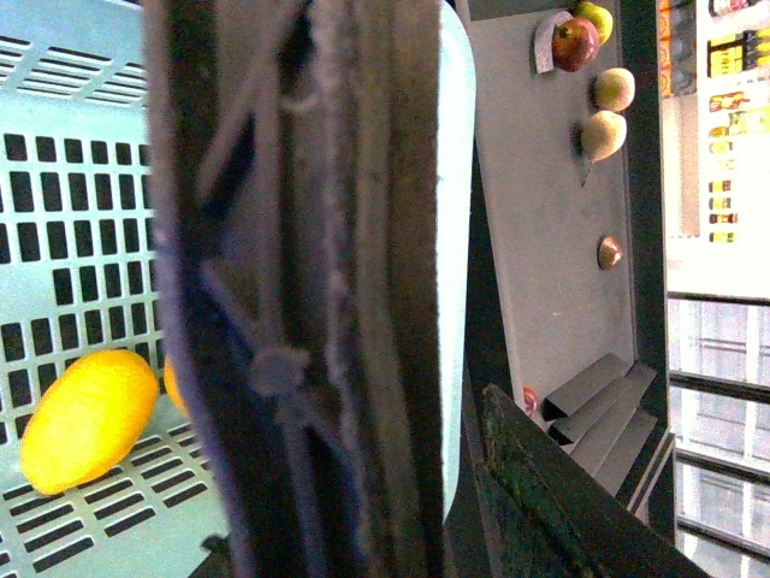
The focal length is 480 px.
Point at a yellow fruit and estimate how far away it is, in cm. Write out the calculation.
Pixel: (90, 422)
Edges: (50, 385), (123, 458)
Size in pixels = √((123 − 50)² + (458 − 385)²) = 103 px
Real size ≈ 6.0 cm
Depth = focal length × real size / size in pixels = 480 × 6.0 / 103 = 28.0 cm
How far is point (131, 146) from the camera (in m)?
0.315
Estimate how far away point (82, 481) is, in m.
0.278
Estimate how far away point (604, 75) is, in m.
0.928
